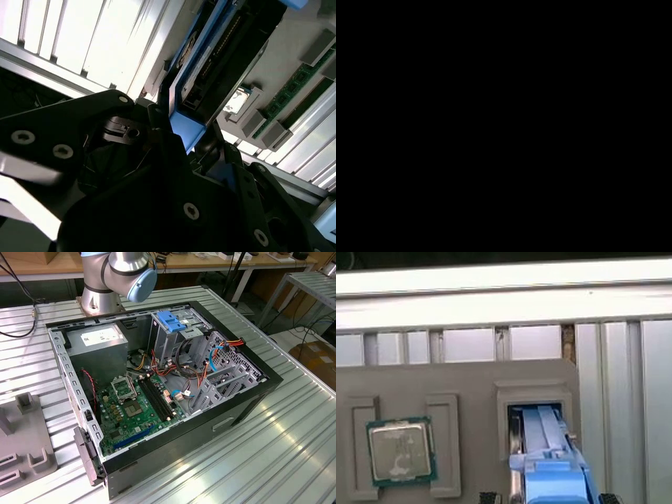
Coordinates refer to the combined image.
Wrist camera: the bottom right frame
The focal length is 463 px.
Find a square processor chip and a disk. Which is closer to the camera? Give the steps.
Square processor chip: at (401, 453), depth ≈ 26.0 cm
Disk: at (543, 448), depth ≈ 17.3 cm
Compare the depths: 17.3 < 26.0
Closer: disk
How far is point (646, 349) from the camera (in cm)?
28.0
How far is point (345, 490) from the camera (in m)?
0.27
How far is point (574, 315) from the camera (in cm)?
28.0
